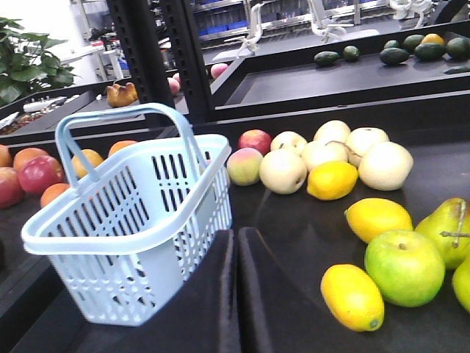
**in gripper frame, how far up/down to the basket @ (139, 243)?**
It's 12.7 centimetres down.

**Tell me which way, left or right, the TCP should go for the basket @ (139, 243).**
Left, as far as I can tell.

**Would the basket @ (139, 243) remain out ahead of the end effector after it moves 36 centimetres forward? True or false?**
false

